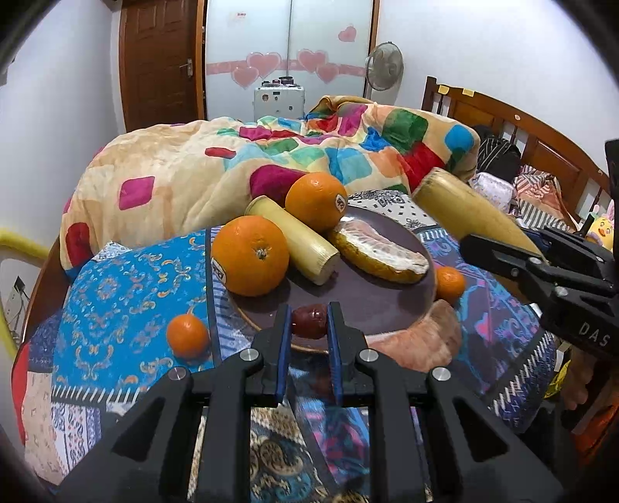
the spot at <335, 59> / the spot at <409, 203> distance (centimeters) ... 202
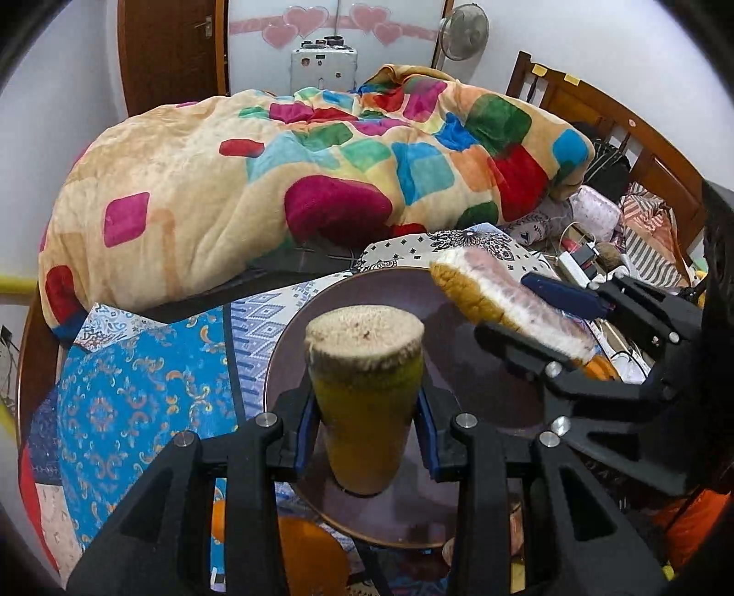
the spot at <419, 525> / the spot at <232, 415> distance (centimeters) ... 13
